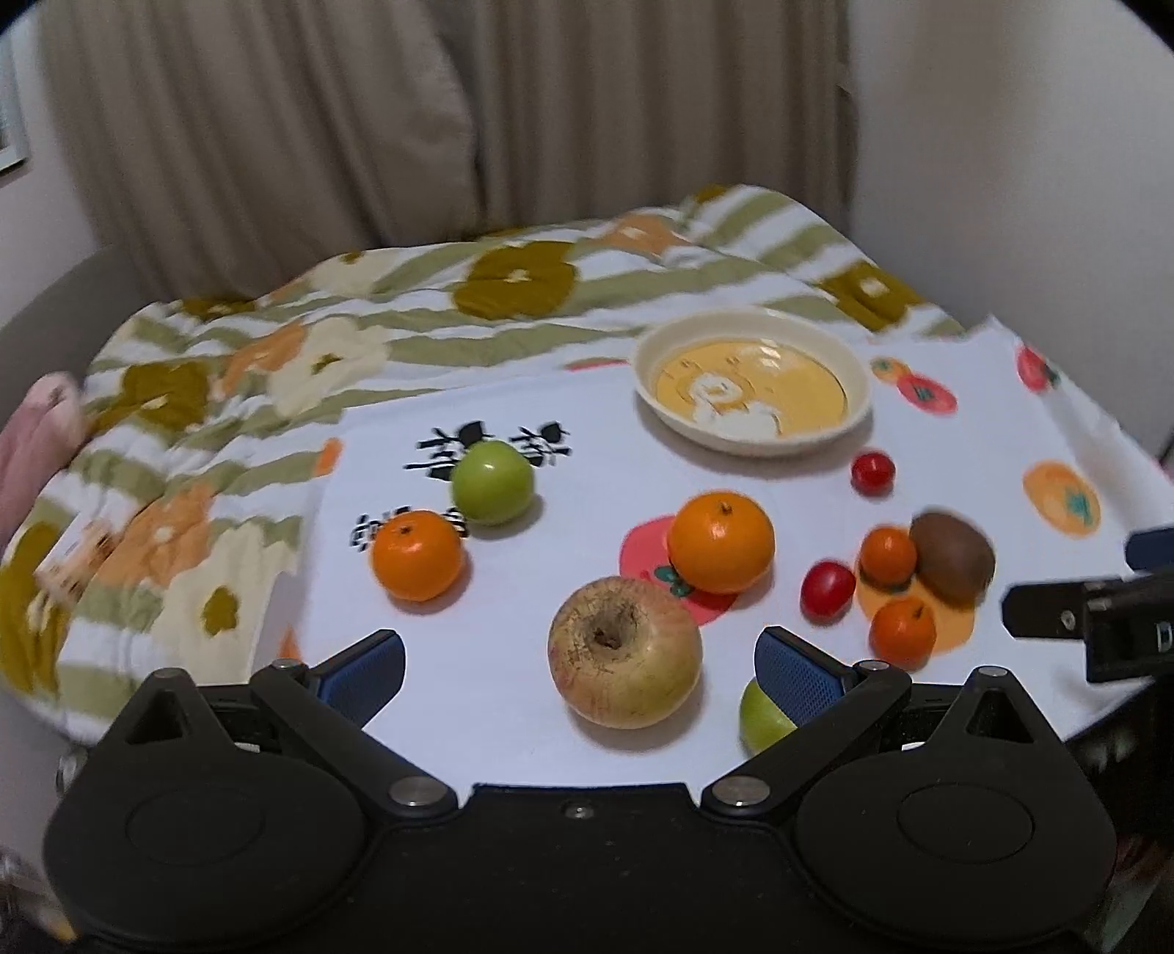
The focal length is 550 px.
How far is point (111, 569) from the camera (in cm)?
59.8
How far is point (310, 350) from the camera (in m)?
0.958
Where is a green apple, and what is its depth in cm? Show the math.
Position in the image: (491, 478)
Edges: (463, 513), (522, 454)
Apparent size = √((522 - 463)² + (513 - 454)²) = 83 px
Actual size ≈ 5.4 cm
Distance = focal length · actual size / apparent size = 550 · 5.4 / 83 = 35.8 cm
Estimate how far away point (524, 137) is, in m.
1.156
